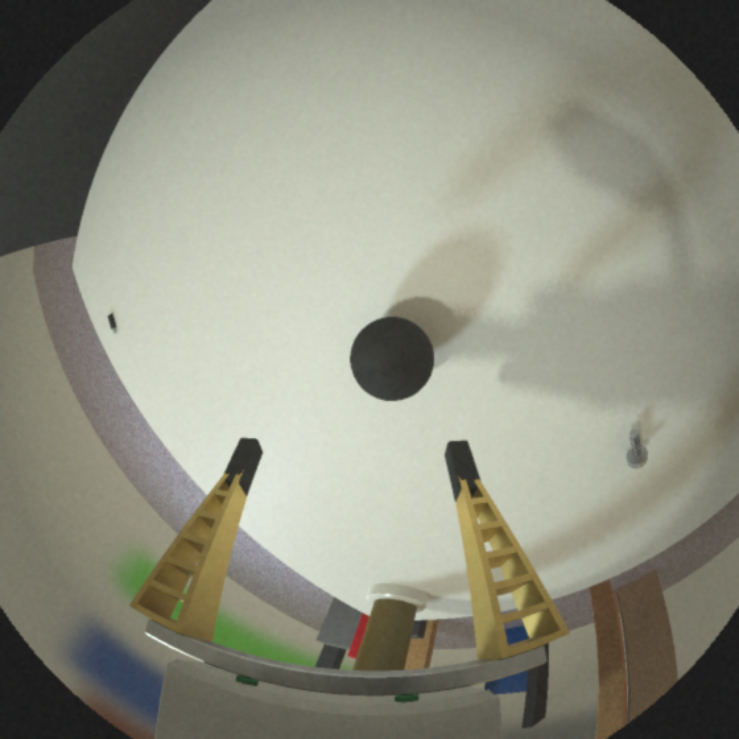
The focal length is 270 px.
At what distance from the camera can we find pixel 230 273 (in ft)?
0.546

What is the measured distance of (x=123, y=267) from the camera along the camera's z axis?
0.197 meters

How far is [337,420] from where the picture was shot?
0.192 meters

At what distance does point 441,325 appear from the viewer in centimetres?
14.5

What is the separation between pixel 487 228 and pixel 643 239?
0.103 metres

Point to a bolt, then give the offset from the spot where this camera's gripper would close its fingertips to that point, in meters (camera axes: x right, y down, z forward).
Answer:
(636, 454), offset (0.204, 0.028, 0.013)

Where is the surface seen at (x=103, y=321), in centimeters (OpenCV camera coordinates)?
(-37.1, -6.7, 24.7)

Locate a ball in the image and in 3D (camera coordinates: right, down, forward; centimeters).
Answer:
[392, 359], at (1.0, -0.4, 11.7)

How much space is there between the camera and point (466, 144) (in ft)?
0.330

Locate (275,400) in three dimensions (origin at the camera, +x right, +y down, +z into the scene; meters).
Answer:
(-0.073, 0.024, 0.201)

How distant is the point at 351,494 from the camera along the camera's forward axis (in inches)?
8.79

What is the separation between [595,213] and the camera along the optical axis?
9.4 centimetres

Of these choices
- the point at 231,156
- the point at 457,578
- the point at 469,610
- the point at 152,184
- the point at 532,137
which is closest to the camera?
the point at 532,137

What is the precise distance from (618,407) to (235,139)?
0.319m

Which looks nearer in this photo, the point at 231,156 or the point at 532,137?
the point at 532,137

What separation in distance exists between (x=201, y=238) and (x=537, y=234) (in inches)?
8.68

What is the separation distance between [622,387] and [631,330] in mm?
39

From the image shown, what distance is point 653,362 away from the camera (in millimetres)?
110

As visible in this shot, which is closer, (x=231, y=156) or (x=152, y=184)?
(x=231, y=156)
